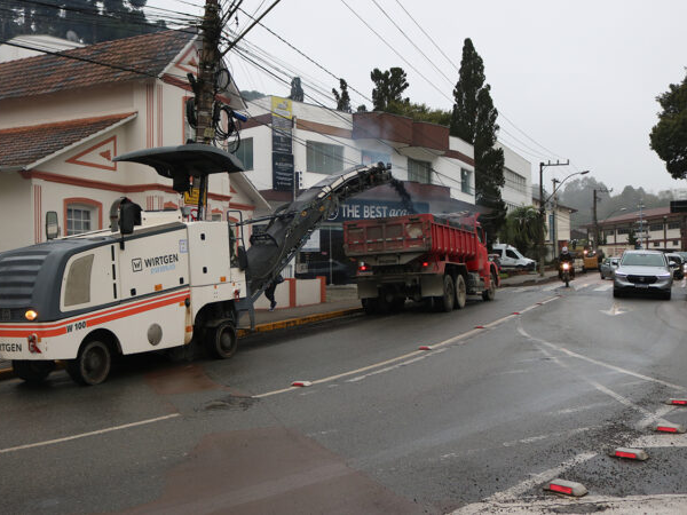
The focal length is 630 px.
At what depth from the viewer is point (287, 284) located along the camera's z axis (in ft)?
66.4

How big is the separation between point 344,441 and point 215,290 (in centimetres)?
537

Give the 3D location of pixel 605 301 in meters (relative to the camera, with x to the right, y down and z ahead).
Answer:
(8.70, 1.47, 21.48)

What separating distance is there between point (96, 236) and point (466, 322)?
31.4 ft

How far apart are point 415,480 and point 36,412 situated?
478cm

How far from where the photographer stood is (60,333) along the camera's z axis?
7950 millimetres

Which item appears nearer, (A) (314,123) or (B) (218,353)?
(B) (218,353)

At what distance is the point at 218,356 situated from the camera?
10.7m

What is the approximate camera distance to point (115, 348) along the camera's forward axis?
9457 millimetres

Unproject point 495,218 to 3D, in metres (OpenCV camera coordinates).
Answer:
(11.34, -2.97, 47.83)

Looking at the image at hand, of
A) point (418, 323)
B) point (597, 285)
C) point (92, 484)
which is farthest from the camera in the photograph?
point (597, 285)

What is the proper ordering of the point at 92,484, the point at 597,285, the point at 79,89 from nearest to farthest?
the point at 92,484 → the point at 79,89 → the point at 597,285

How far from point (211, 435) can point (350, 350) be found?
5587 millimetres

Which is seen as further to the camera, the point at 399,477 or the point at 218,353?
the point at 218,353

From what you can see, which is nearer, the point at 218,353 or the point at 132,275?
the point at 132,275

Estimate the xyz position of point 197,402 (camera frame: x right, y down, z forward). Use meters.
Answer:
(-1.78, 1.77, 7.54)

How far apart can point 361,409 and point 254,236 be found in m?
7.44

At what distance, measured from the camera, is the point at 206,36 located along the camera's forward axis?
1294cm

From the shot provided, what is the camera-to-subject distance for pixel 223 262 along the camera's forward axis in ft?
35.5

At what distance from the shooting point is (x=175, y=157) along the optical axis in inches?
446

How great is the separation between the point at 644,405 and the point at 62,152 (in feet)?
48.5

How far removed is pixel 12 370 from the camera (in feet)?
31.8

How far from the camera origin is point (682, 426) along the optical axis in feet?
20.8
